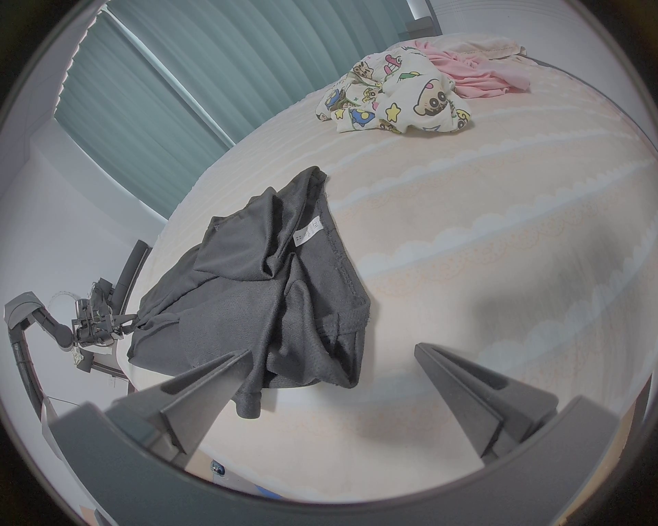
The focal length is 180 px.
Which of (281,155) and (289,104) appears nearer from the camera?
(281,155)

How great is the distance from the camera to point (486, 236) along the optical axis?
3.61 inches

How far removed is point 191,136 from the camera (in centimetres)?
116.8

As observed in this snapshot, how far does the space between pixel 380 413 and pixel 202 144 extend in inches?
82.49

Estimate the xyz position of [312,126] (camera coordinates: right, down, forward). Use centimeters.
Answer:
(-3.8, -32.4, 35.5)

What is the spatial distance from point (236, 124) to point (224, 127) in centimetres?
12.0

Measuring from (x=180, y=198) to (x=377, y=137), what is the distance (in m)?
2.519

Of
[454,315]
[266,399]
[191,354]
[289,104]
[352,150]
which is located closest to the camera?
[454,315]

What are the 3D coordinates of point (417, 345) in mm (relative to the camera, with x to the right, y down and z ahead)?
(46, 43, 81)

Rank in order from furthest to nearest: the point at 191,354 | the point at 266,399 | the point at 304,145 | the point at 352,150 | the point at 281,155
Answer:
1. the point at 281,155
2. the point at 304,145
3. the point at 352,150
4. the point at 191,354
5. the point at 266,399

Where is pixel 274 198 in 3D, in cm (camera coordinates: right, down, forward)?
(-6.5, -7.7, 19.9)

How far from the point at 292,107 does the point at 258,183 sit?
88.1 cm

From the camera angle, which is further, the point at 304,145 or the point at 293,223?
the point at 304,145

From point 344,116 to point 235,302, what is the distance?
306mm

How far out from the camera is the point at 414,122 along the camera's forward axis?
0.145m

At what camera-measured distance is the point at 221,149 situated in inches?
53.18

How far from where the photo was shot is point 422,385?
74 mm

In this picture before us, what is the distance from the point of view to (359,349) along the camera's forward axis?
0.311 feet

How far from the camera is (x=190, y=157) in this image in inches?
52.73

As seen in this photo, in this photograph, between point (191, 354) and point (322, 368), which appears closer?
point (322, 368)

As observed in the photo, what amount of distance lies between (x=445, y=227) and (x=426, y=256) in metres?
0.027

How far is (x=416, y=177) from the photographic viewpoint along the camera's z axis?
5.54 inches

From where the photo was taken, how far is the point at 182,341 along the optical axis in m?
0.159
